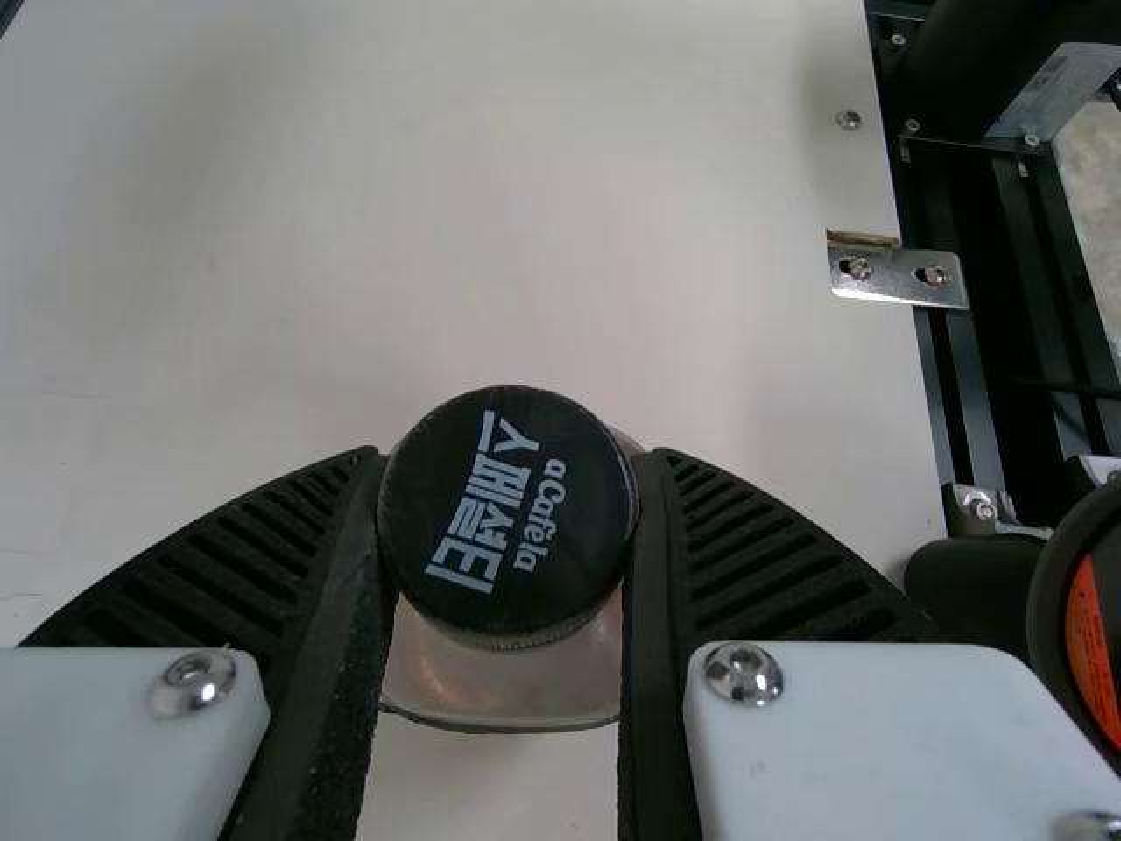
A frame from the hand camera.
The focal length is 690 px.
object width the black cap ... 3.9 cm
the black cap depth value ... 10.7 cm
